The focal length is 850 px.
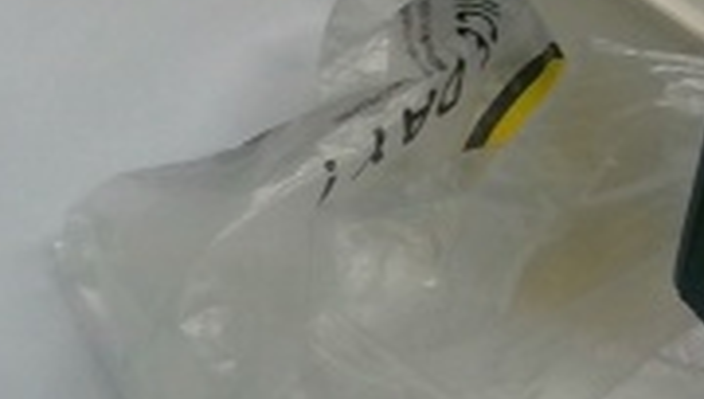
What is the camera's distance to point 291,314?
19.5cm

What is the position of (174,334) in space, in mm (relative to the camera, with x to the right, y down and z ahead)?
(-41, 31, 194)

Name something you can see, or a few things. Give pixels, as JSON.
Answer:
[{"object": "crumpled clear plastic bag", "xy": [490, 334]}]

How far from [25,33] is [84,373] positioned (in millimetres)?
168

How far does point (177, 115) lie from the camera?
1.110 feet

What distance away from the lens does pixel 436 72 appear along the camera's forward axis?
23.2 cm

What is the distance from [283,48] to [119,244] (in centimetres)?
21.8

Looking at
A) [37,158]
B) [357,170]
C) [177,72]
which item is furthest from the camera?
[177,72]

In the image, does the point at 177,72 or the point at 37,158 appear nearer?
the point at 37,158

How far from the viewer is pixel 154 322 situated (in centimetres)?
19.3

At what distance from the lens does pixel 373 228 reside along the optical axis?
0.662 feet

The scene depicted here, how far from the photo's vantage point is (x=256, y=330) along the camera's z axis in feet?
0.641

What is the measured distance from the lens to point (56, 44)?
33.9 cm

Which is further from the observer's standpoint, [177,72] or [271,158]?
[177,72]

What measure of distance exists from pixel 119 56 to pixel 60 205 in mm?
98

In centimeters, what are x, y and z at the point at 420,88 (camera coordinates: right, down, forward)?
(1.7, -2.9, 22.3)

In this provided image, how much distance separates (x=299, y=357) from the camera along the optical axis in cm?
19.5

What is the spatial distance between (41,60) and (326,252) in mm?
189
